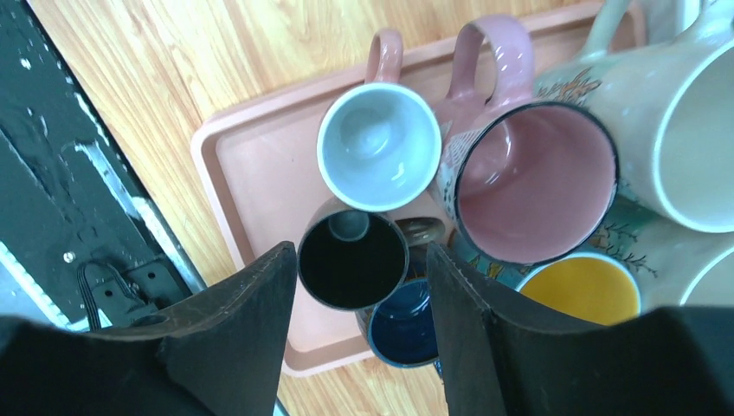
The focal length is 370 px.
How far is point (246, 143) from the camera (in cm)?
27.9
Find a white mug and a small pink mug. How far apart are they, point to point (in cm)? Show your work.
White mug: pixel (378, 143), depth ~ 28.1 cm
Small pink mug: pixel (524, 188), depth ~ 26.0 cm
Offset in the image plane ~ 10.7 cm
Depth offset = 28.1 - 26.0 = 2.1 cm
Total distance = sqrt(offset in the image plane**2 + depth offset**2) = sqrt(10.7**2 + 2.1**2) = 10.9 cm
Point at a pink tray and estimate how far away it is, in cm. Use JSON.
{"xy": [253, 143], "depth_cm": 28.0}
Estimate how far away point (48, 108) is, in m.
0.271
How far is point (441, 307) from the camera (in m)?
0.116
